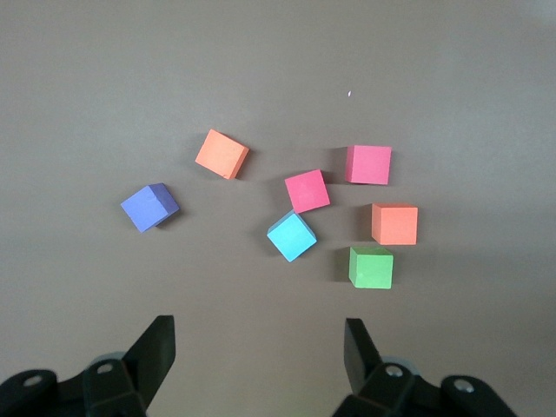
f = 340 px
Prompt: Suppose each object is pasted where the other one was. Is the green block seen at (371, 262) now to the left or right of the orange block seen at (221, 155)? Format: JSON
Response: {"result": "left"}

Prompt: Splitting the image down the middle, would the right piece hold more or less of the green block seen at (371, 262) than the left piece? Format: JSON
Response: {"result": "more"}

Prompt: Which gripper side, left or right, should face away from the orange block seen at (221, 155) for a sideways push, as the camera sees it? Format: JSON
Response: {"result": "right"}

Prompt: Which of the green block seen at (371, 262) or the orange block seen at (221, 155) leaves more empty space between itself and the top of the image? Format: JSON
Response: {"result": "the green block"}

